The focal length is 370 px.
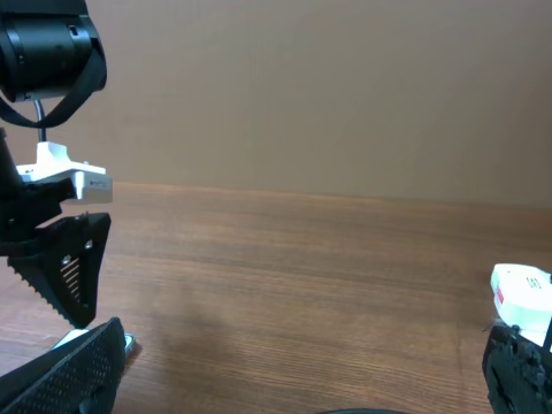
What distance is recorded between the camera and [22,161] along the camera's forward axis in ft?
2.600

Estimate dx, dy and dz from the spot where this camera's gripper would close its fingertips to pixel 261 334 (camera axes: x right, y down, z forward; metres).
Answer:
(-0.020, 0.086, 0.261)

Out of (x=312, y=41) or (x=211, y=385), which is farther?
(x=312, y=41)

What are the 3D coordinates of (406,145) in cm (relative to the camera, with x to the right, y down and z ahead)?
(20.5, -9.6, 56.9)

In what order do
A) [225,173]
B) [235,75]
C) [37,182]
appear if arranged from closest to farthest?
[37,182], [235,75], [225,173]

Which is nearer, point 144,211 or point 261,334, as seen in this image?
point 261,334

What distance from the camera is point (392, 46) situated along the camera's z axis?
0.514m

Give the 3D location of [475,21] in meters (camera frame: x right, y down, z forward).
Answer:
(0.266, -0.248, 0.473)

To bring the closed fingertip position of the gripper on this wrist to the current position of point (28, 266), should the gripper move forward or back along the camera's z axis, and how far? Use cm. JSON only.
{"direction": "forward", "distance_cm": 13.1}

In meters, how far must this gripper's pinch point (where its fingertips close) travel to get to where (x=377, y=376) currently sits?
0.245

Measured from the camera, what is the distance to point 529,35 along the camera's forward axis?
1.519 feet

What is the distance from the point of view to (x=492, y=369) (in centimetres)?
8.7

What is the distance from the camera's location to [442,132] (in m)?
0.546

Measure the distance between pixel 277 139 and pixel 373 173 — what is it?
0.548 feet

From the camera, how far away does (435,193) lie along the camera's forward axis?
0.590 metres

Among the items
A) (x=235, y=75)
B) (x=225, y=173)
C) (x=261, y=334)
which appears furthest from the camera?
(x=225, y=173)

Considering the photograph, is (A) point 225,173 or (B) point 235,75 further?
(A) point 225,173

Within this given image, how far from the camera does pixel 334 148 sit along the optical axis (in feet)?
1.979

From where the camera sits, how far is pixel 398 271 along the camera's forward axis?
429 millimetres

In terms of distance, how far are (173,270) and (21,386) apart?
404mm

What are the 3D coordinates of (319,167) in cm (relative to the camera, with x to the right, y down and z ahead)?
(7.3, -6.7, 62.3)

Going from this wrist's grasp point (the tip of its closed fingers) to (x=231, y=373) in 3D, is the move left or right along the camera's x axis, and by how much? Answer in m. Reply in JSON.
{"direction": "left", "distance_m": 0.044}

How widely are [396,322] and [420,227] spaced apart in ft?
0.680

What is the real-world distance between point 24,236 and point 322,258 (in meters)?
0.316

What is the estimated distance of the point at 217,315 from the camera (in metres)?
0.381

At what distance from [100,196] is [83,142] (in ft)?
1.524

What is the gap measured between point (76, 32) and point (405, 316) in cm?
36.1
